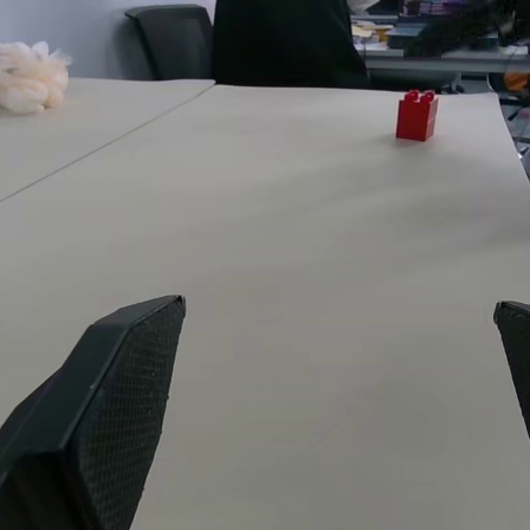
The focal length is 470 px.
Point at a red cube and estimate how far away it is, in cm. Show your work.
Location: (418, 109)
Opposite edges: (413, 139), (419, 94)
Size in the image = √((419 − 413)² + (139 − 94)²) = 45 px
True size ≈ 4.6 cm
Distance from the camera = focal length × true size ÷ size in the image = 470 × 4.6 ÷ 45 = 48.0 cm
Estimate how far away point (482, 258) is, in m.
0.283
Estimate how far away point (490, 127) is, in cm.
52.2
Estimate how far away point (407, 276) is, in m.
0.266
